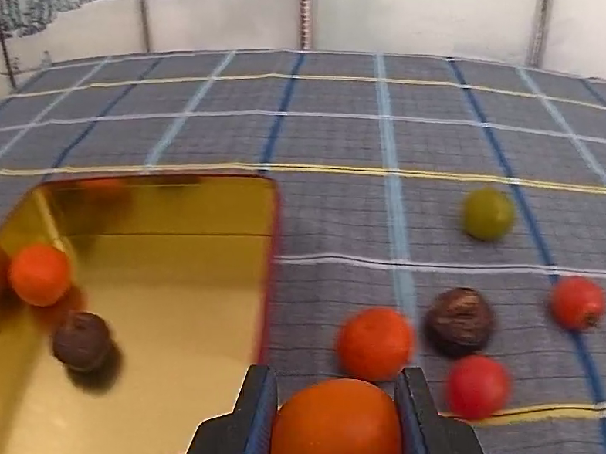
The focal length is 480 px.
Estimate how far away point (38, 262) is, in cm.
24.7
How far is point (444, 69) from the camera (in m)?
0.587
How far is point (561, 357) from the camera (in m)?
0.244
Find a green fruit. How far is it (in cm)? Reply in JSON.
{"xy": [486, 208], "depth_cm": 30.4}
